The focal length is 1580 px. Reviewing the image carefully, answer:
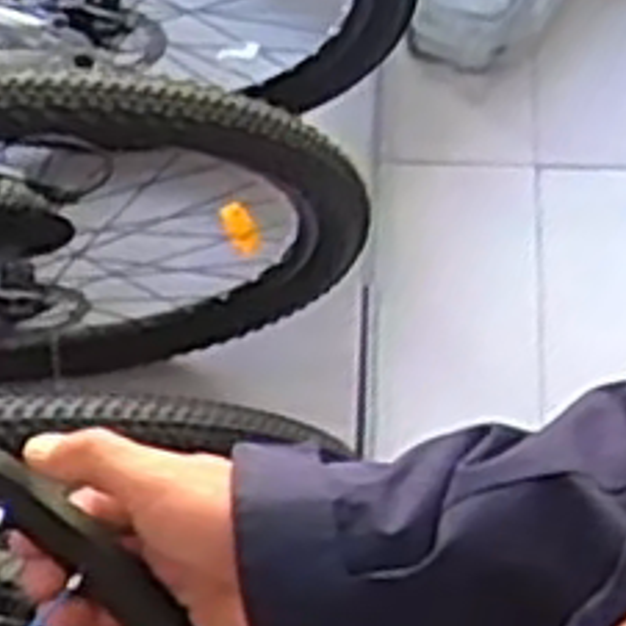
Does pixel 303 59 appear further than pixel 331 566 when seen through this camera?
Yes

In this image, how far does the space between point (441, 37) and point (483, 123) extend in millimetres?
105

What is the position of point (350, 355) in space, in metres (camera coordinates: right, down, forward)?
(0.038, 0.042, 1.589)

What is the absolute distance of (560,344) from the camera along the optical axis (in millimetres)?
1883

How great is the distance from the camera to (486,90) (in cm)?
169.4

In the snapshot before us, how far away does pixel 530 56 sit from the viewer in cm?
170.3

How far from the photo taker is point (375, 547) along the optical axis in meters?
0.606

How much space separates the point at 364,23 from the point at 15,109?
0.482 m

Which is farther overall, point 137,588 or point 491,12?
point 491,12

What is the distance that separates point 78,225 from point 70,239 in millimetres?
15

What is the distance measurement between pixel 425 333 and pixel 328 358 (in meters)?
0.308

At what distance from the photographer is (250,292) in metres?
1.474

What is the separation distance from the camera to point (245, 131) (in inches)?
44.94

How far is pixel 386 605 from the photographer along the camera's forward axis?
60.5 centimetres

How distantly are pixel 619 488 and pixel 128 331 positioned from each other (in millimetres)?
987

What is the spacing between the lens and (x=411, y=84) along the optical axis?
1660 mm

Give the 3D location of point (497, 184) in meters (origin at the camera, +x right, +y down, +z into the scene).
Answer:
(0.200, -0.140, 1.708)

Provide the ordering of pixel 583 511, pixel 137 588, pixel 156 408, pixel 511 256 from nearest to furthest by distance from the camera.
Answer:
pixel 583 511
pixel 137 588
pixel 156 408
pixel 511 256

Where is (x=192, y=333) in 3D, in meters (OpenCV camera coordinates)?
(-0.117, 0.020, 1.540)

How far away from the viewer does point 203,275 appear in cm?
144.4

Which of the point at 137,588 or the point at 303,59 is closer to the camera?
the point at 137,588

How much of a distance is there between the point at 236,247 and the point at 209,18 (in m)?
0.237

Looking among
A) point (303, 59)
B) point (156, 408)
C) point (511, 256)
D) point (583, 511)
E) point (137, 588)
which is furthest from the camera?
point (511, 256)
